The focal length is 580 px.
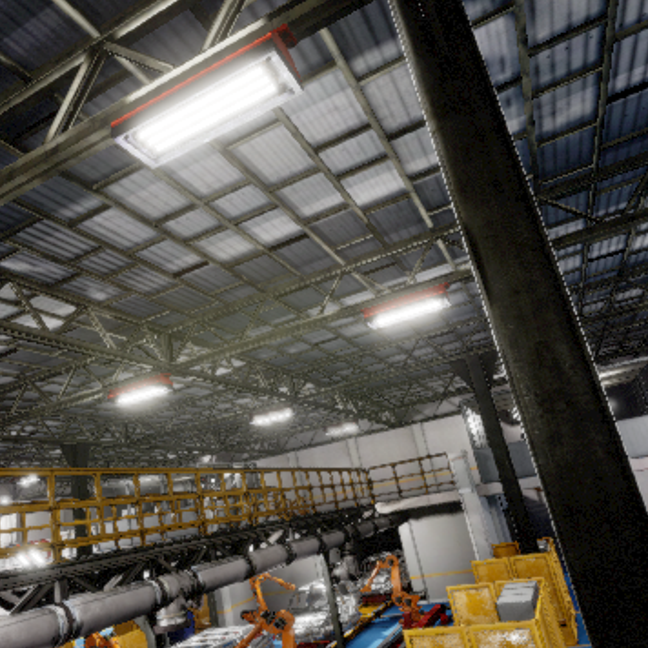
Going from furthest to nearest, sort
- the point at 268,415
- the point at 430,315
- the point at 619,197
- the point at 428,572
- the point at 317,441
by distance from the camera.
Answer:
the point at 317,441 → the point at 428,572 → the point at 268,415 → the point at 430,315 → the point at 619,197

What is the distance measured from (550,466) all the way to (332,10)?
12.4 ft

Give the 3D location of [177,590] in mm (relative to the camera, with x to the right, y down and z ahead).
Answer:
(-2377, 4294, 8996)

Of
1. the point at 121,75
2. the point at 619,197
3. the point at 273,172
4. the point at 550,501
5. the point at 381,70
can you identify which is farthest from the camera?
the point at 619,197

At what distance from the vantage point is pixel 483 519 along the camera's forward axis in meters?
20.7

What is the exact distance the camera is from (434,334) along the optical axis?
766 inches

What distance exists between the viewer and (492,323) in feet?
12.0

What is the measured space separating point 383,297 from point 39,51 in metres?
7.99

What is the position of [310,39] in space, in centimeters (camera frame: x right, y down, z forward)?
(-19, -312, 654)

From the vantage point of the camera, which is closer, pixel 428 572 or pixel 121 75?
pixel 121 75

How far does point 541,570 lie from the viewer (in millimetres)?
16292

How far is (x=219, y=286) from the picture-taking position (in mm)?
12383

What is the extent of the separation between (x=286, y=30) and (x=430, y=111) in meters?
1.53

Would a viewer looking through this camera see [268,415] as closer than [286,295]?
No

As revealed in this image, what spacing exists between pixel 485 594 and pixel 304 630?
801 cm

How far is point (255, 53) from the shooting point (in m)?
4.53

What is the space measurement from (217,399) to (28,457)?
483 inches

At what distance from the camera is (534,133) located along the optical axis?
31.1ft

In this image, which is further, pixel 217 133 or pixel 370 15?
pixel 370 15

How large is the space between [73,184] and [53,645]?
6.04 meters

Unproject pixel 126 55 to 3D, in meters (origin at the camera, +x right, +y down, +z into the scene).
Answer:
(-1.92, -2.58, 5.46)

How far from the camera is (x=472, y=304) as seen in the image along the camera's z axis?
1757cm

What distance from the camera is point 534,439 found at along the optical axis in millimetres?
3435
